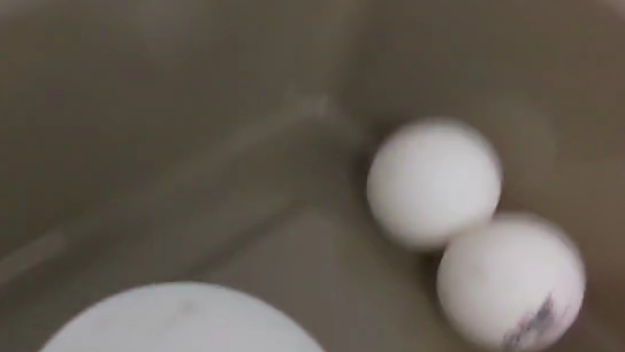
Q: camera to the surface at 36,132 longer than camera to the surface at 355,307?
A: nope
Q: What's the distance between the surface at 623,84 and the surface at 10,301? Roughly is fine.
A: 202 millimetres
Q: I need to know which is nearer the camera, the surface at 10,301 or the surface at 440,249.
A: the surface at 10,301
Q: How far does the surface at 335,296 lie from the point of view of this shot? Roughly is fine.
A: 356 millimetres
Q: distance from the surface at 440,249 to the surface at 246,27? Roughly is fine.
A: 103 millimetres
